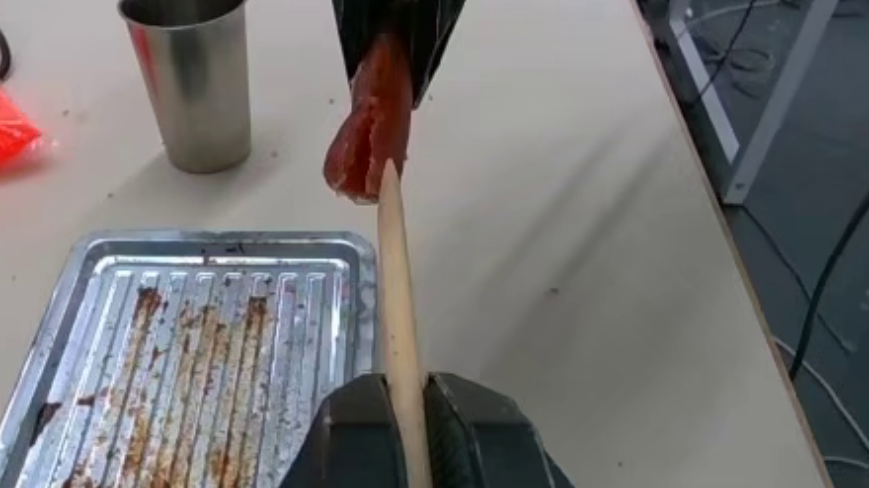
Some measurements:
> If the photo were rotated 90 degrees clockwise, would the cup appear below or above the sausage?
above
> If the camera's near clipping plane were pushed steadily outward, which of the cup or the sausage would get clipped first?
the sausage
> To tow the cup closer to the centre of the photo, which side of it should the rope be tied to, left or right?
right
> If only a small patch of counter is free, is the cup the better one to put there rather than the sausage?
no
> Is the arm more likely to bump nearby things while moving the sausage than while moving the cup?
no
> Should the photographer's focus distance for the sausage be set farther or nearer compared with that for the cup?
nearer
